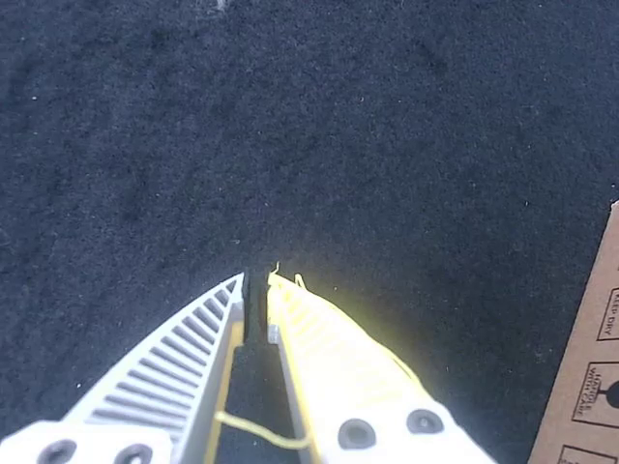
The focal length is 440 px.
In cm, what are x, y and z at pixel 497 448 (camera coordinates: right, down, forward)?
(7.2, 8.0, 16.0)

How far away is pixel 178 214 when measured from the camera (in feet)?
0.548

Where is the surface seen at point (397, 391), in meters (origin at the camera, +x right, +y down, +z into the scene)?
(0.019, 0.032, 0.087)

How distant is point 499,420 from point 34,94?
215 mm

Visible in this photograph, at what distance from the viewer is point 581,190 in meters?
0.203

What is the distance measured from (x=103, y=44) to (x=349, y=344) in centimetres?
16.0

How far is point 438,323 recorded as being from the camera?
0.171 metres

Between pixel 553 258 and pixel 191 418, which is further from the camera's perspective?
pixel 553 258

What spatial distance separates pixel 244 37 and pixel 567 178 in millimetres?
161

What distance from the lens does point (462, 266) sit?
0.180 meters

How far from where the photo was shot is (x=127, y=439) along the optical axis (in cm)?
7.0

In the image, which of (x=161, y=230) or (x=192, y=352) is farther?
(x=161, y=230)

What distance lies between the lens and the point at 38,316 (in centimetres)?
14.8

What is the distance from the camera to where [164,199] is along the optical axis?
168 millimetres

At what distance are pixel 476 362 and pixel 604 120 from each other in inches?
5.63

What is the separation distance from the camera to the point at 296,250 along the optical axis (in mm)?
171

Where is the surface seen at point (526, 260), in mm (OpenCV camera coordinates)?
(96, 14, 186)

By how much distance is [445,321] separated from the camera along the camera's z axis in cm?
17.1

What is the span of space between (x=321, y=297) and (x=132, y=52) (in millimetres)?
127

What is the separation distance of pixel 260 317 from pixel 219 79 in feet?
0.338

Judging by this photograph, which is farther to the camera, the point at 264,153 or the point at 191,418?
the point at 264,153
